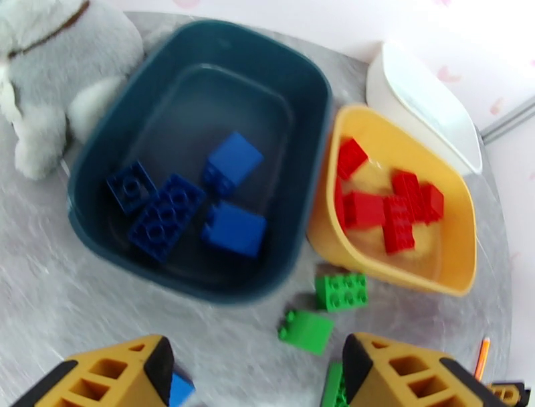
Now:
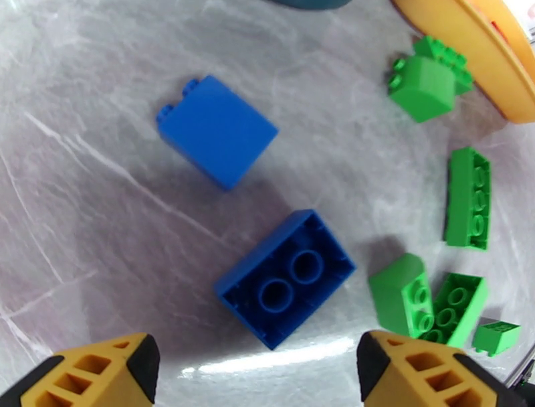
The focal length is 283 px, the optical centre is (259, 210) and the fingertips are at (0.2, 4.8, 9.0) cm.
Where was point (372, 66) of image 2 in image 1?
[269, 319]
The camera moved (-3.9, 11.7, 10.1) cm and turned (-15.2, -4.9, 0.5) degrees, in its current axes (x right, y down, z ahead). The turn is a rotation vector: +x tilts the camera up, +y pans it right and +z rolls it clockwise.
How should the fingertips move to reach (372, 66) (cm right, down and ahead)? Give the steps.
Match in image 1: (269, 319)
Lens distortion: too large to triangulate
Depth ~ 14.3 cm
Right of the camera ~ 6.9 cm
Down from the camera ~ -8.7 cm
From the fingertips = (right, down, depth) - fingertips = (6.9, -8.7, 14.3) - (0.2, 4.8, 9.0) = (6.7, -13.5, 5.3) cm
Would closing now pinch that exact spot? no
